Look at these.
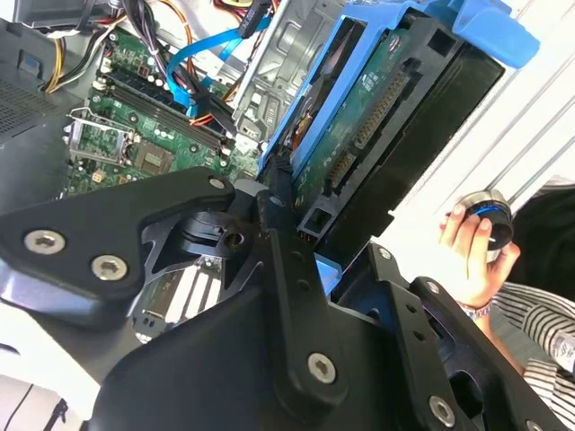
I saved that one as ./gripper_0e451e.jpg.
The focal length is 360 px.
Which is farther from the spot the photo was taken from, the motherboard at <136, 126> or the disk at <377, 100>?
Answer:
the motherboard
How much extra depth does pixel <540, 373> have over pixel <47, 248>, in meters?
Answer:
Estimated 0.593 m.
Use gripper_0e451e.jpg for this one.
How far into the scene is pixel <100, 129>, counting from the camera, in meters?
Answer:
That's 0.415 m.
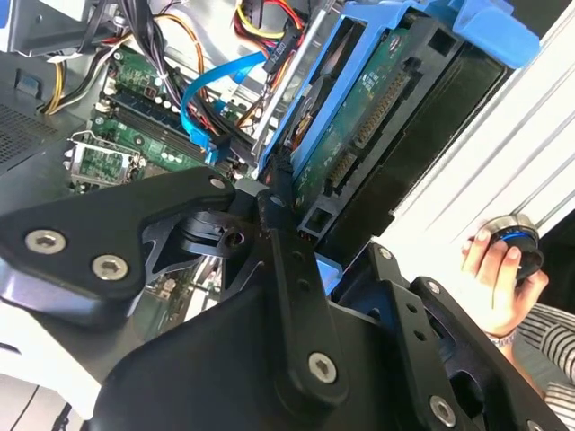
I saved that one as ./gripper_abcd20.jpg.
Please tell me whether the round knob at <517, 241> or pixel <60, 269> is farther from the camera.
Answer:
Looks like the round knob at <517, 241>.
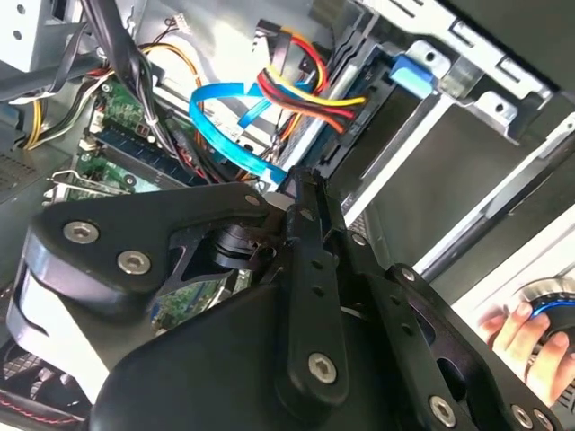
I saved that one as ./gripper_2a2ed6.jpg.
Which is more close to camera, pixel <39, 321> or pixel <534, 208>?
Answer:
Looks like pixel <39, 321>.
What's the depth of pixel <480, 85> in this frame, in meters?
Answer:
It's roughly 0.141 m from the lens.
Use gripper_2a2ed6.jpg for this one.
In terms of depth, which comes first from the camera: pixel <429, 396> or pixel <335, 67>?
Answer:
Pixel <429, 396>, I think.
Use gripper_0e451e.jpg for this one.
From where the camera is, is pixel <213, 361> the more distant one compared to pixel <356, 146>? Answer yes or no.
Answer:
no
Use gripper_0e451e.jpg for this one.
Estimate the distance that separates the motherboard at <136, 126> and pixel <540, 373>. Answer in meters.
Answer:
I'd say 0.798 m.
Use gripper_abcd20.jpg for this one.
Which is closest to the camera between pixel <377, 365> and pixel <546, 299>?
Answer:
That would be pixel <377, 365>.
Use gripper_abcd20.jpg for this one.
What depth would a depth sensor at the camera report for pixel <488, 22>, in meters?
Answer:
Pixel <488, 22> sits about 0.082 m away.
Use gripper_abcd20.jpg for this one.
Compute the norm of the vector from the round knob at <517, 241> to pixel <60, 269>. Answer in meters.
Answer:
I'd say 0.469 m.
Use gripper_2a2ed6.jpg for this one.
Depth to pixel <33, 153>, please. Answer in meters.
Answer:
Approximately 0.313 m.
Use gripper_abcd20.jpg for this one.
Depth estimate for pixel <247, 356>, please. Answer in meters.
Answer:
0.066 m from the camera.
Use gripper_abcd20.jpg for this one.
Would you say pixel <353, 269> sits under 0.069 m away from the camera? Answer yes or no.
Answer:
no
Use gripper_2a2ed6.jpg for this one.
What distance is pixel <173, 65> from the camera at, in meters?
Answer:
That's 0.288 m.
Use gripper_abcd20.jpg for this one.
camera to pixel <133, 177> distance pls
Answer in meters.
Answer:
That's 0.401 m.
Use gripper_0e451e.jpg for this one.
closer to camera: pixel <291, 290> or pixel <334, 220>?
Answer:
The nearer one is pixel <291, 290>.
